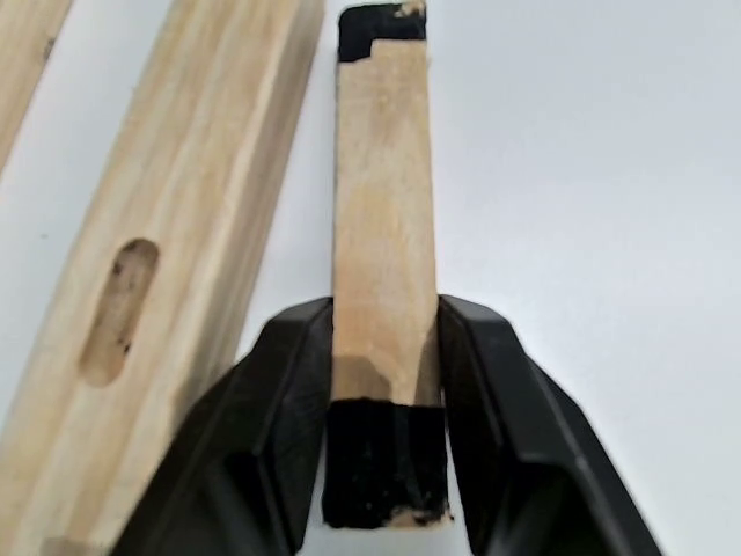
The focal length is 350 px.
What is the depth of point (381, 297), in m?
0.092
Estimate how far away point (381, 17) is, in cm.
11.0
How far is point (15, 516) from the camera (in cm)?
6.8
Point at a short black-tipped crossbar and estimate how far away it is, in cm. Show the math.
Position in the image: (384, 219)
Edges: (333, 267), (435, 262)
Size in the image = sqrt((435 - 333)^2 + (267 - 262)^2) = 102 px
Actual size: about 2.7 cm
Distance from the camera = focal length * actual size / size in the image = 350 * 2.7 / 102 = 9.3 cm
